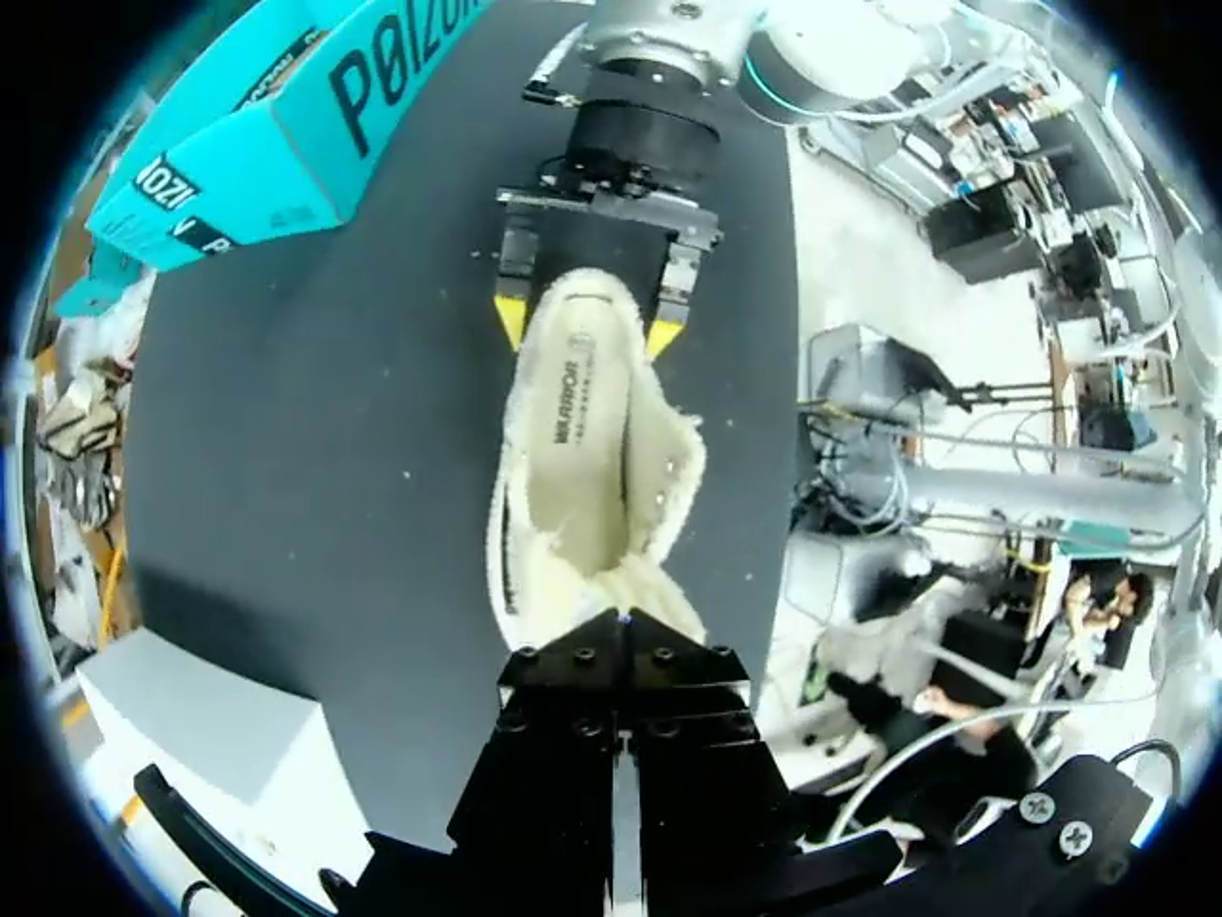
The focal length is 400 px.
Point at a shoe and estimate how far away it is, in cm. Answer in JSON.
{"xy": [600, 472], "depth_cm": 24.8}
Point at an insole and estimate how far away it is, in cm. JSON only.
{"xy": [583, 367], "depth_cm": 24.5}
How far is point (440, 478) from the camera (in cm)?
25.0
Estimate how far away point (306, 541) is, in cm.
22.4
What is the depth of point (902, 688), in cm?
148.2
